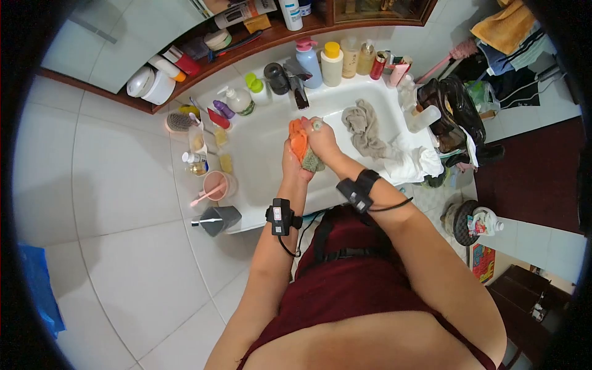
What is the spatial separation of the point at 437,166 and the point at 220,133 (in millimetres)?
780

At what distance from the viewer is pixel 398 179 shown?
56.6 centimetres

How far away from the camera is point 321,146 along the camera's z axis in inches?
15.83

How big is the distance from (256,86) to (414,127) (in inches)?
20.55

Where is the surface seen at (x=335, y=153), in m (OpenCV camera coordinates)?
(0.070, -0.077, 0.397)

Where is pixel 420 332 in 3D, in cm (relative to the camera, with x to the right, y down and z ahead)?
(12.1, 14.8, 12.5)

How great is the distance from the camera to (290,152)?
0.424 metres

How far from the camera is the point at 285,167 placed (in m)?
0.423

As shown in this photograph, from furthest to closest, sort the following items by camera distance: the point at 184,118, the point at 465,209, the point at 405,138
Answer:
the point at 465,209
the point at 405,138
the point at 184,118

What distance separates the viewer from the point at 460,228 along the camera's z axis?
0.913 m

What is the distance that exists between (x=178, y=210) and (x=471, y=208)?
1.527 meters

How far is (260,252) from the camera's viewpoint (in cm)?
36.5

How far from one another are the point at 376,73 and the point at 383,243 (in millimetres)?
554

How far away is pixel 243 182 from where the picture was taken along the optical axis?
66.1 cm

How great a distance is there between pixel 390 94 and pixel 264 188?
1.881 ft

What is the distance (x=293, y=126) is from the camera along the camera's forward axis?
0.438m

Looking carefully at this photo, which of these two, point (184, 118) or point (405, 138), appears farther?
point (405, 138)

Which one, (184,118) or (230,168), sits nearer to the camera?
(184,118)

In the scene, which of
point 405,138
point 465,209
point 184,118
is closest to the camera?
point 184,118

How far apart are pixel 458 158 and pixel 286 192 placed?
3.713ft

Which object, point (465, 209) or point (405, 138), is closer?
point (405, 138)

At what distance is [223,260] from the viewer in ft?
1.950

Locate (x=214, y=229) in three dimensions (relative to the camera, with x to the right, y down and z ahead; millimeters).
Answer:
(-277, 126, 545)
